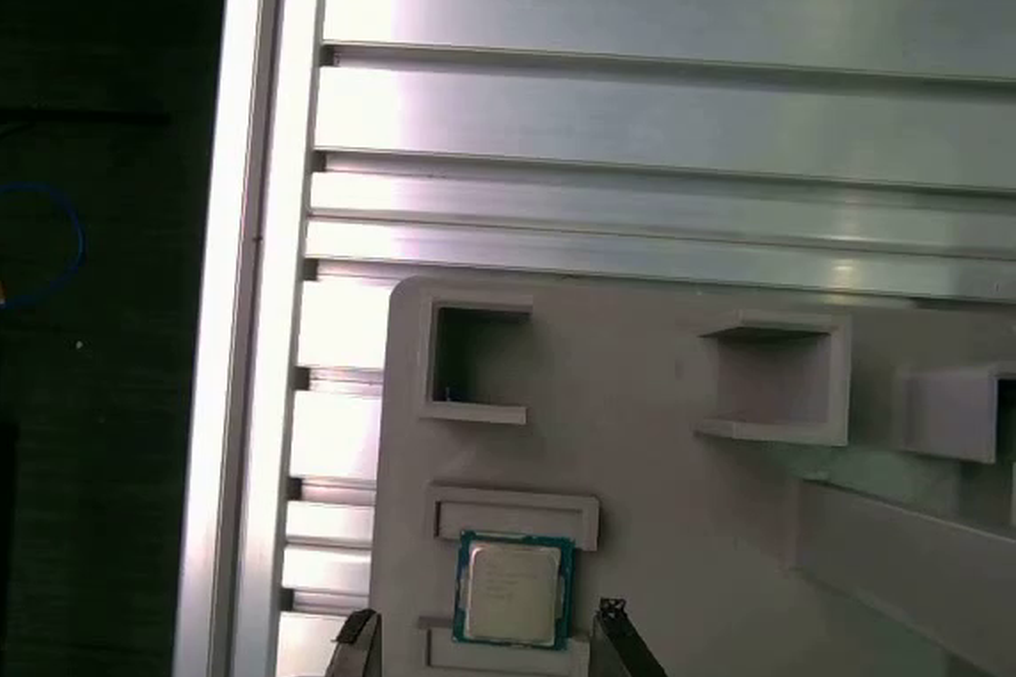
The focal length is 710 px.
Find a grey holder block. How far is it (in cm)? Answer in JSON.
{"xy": [780, 361], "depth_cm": 23.5}
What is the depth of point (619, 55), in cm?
25.4
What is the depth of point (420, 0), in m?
0.258
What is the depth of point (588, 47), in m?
0.254
